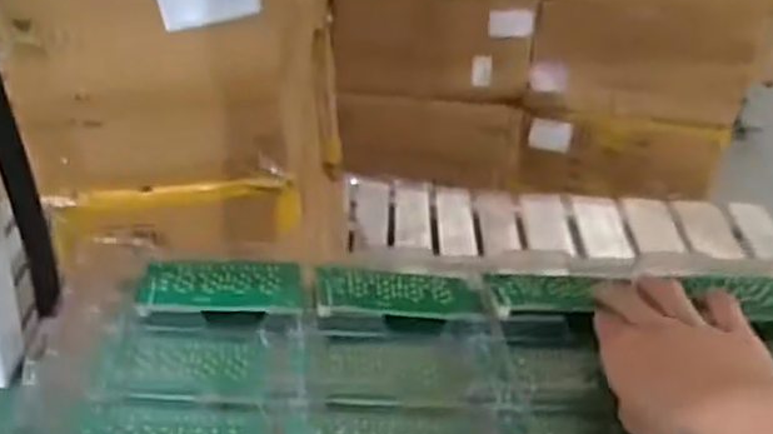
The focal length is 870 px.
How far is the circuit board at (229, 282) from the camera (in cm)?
59.8
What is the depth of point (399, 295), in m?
0.60
